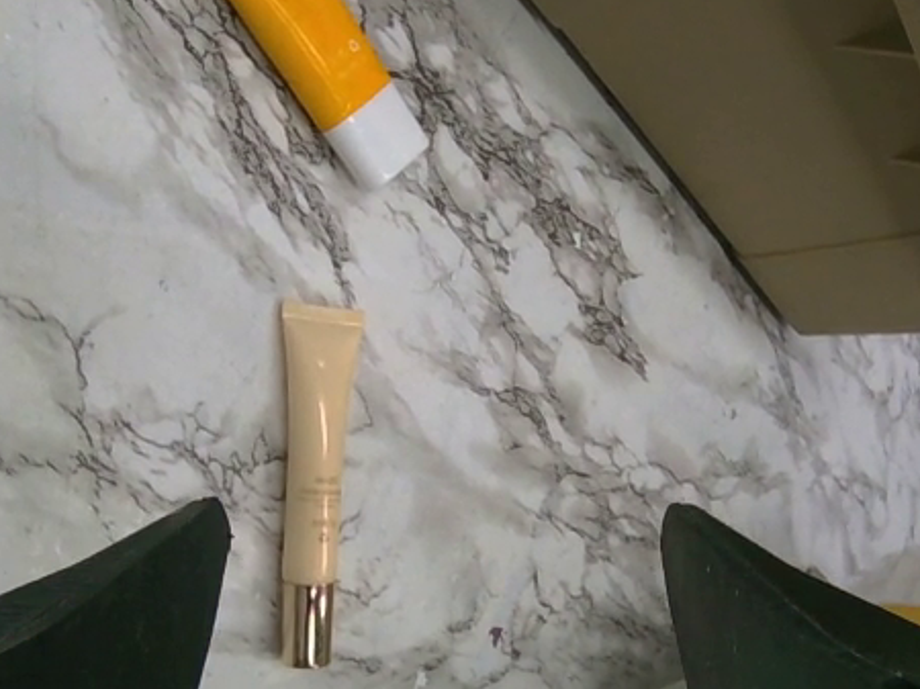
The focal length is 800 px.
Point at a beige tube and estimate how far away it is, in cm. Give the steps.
Location: (319, 334)
Edges: (323, 307), (323, 665)
Apparent size = 665 - 307 = 358 px
True size ≈ 12.5 cm
Depth = focal length · true size / apparent size = 800 · 12.5 / 358 = 27.9 cm
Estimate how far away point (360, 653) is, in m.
0.308
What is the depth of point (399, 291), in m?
0.322
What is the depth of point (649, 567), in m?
0.450
